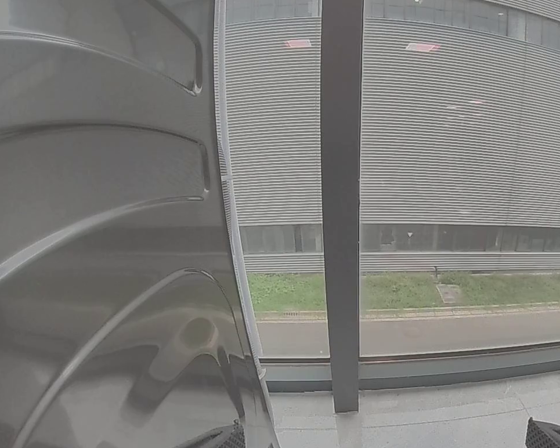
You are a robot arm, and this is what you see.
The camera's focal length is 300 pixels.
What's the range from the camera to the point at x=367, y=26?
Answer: around 0.590 m
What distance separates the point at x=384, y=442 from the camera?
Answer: around 0.569 m
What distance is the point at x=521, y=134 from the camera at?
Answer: around 0.564 m
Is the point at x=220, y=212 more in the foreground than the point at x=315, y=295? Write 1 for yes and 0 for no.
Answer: 1
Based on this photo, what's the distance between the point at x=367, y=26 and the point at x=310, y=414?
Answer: around 0.939 m
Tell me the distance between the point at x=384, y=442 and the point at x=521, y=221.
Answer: around 0.669 m
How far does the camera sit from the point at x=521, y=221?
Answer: around 0.615 m
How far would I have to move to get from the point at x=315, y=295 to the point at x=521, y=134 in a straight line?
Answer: around 0.652 m
